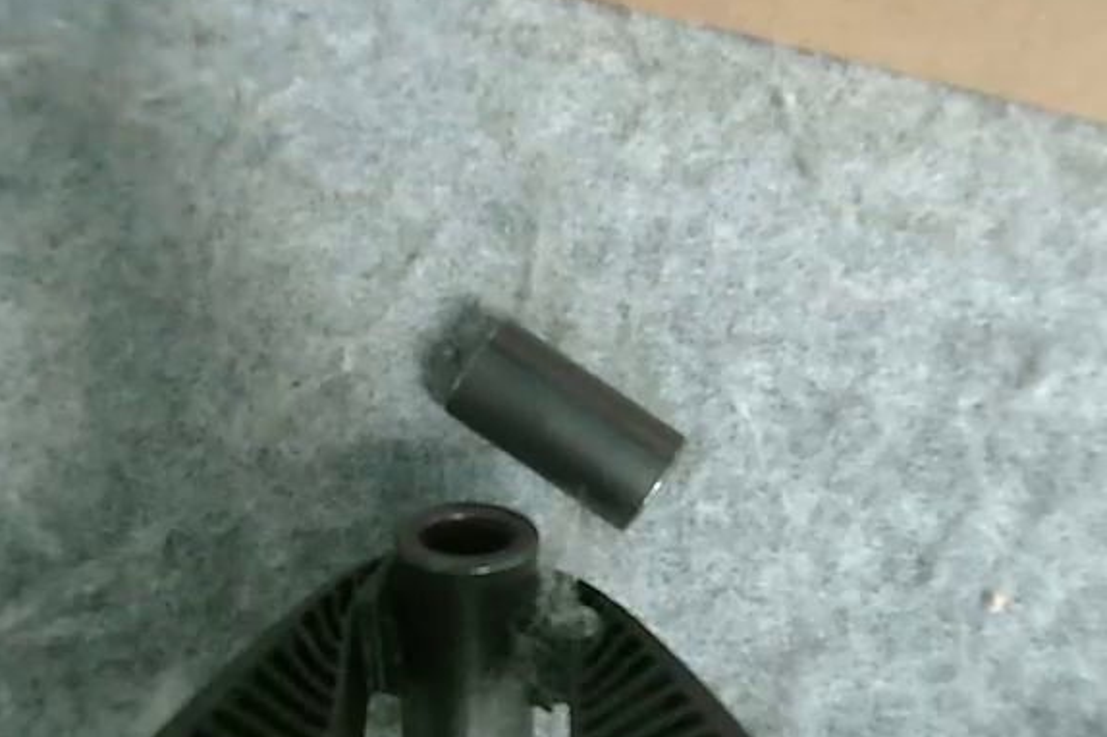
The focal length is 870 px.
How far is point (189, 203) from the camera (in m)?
0.144
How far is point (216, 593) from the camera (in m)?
0.129
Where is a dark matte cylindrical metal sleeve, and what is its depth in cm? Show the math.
Location: (542, 409)
Edges: (469, 358), (656, 485)
Size in the image = √((656 − 469)² + (485 − 358)²) = 226 px
Physical size ≈ 3.3 cm
Depth = focal length × physical size / size in the image = 870 × 3.3 / 226 = 12.7 cm
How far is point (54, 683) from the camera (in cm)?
12.4
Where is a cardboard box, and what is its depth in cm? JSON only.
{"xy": [1005, 26], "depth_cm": 14.4}
